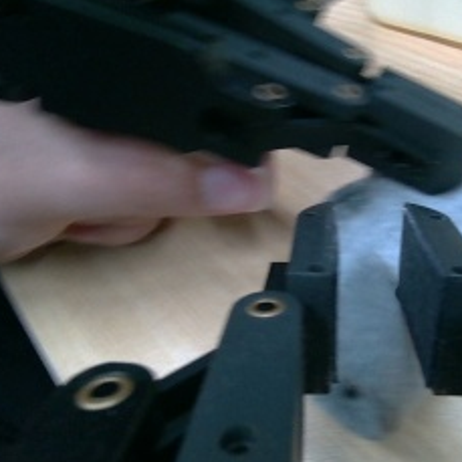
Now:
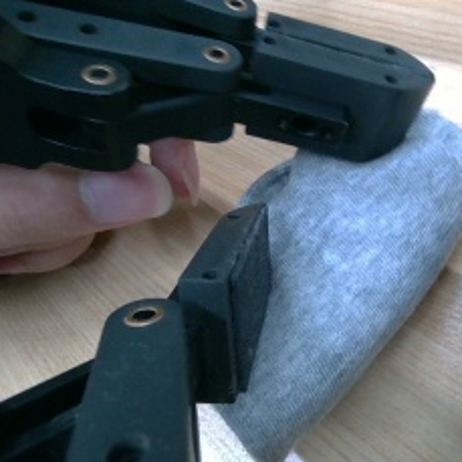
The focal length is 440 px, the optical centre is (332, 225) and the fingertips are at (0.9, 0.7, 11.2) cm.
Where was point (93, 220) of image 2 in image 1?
[201, 206]
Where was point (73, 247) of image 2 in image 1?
[147, 227]
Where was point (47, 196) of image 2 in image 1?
[175, 178]
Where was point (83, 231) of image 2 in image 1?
[186, 213]
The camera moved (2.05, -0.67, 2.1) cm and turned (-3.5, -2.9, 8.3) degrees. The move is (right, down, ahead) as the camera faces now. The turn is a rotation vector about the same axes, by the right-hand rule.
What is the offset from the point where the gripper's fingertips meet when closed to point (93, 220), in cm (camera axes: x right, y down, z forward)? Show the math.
Match in image 1: (201, 206)
Lens distortion: small
Without the rotation = (201, 206) rotated by (3.5, 2.9, -8.3) degrees = (221, 197)
Shift in x = 221 − 93 = 128 px
Pixels from centre = 221 − 332 = -111 px
Depth = (focal length × move right − pixels from centre × move ahead) ÷ shift = (440 × 2.05 − (-111) × 2.1) ÷ 128 = (902 − (-233.1)) ÷ 128 = 1135.1 ÷ 128 = 8.9 cm
Right of the camera = (x − centre x) × depth ÷ focal length = (93 − 332) × 8.9 ÷ 440 = -4.8 cm
Down from the camera = (y − centre y) × depth ÷ focal length = (220 − 225) × 8.9 ÷ 440 = -0.1 cm
Offset = (right, down, depth) − fingertips = (-4.8, -0.1, 8.9) − (0.9, 0.7, 11.2) = (-5.7, -0.8, -2.3) cm
Between the fingers? no
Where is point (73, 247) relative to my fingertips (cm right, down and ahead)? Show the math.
Match in image 1: (147, 227)
Lens distortion: small
Without the rotation = (147, 227) rotated by (3.5, 2.9, -8.3) degrees = (173, 225)
Shift in x = 173 − 73 = 100 px
Pixels from centre = 173 − 332 = -159 px
Depth = (focal length × move right − pixels from centre × move ahead) ÷ shift = (440 × 2.05 − (-159) × 2.1) ÷ 100 = (902 − (-333.9)) ÷ 100 = 1235.9 ÷ 100 = 12.4 cm
Right of the camera = (x − centre x) × depth ÷ focal length = (73 − 332) × 12.4 ÷ 440 = -7.3 cm
Down from the camera = (y − centre y) × depth ÷ focal length = (247 − 225) × 12.4 ÷ 440 = 0.6 cm
Offset = (right, down, depth) − fingertips = (-7.3, 0.6, 12.4) − (0.9, 0.7, 11.2) = (-8.2, -0.1, 1.2) cm
Between the fingers? no
